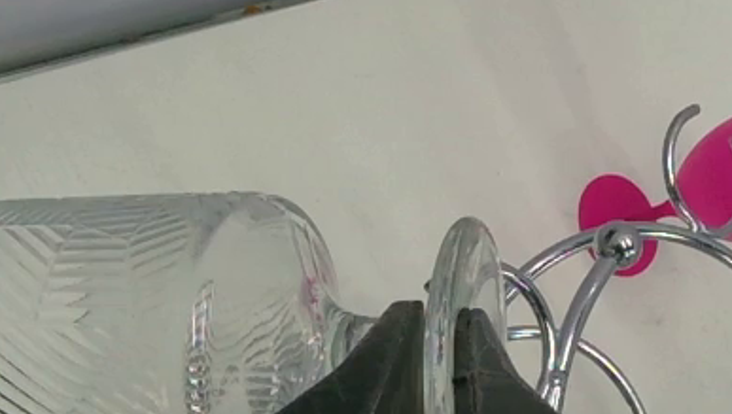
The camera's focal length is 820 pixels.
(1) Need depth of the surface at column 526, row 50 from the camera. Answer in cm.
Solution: roughly 57.4 cm
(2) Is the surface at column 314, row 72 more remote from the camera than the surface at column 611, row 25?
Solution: no
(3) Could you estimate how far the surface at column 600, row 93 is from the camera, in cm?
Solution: roughly 59.6 cm
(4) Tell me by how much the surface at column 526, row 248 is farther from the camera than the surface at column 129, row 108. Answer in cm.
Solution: roughly 8.8 cm
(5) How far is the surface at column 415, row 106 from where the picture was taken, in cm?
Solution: roughly 52.0 cm
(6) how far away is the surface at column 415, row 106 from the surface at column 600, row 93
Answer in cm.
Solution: roughly 16.3 cm
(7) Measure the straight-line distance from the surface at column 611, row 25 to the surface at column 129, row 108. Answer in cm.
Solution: roughly 36.9 cm
